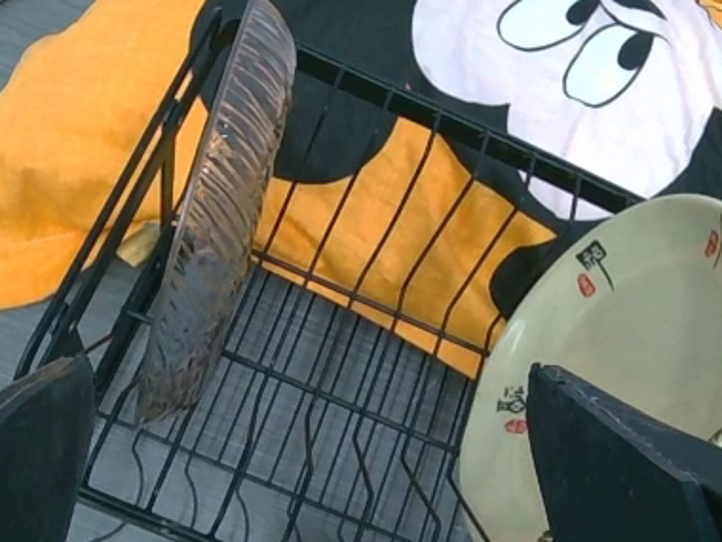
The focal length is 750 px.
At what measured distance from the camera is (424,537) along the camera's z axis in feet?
1.590

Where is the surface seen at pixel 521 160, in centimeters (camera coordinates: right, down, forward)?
(7.2, -4.9, 33.9)

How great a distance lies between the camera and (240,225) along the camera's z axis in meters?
0.210

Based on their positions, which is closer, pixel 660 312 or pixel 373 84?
pixel 660 312

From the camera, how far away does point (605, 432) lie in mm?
109

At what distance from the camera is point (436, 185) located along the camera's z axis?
1.463ft

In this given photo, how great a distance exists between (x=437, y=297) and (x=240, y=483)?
0.171 m

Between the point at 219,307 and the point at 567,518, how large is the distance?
121mm

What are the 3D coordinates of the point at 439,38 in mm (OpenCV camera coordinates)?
(46, -137, 445)

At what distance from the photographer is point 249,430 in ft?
1.546

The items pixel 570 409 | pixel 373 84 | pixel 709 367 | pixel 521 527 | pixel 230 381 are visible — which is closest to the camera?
pixel 570 409

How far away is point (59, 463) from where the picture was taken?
127mm

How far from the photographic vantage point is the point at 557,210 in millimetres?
438

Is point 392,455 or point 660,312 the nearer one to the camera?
point 660,312

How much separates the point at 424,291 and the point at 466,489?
17.6 cm

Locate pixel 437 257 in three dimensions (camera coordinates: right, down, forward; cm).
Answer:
(4.6, -0.8, 45.4)

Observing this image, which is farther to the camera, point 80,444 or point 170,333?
point 170,333

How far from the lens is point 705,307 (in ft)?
0.841

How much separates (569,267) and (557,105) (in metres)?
0.159

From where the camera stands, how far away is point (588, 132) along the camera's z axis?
17.82 inches

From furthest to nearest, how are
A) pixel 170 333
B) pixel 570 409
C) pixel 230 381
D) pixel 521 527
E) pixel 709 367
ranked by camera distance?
pixel 230 381
pixel 521 527
pixel 709 367
pixel 170 333
pixel 570 409

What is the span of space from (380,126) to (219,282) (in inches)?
10.01

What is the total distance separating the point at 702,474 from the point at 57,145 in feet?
1.424
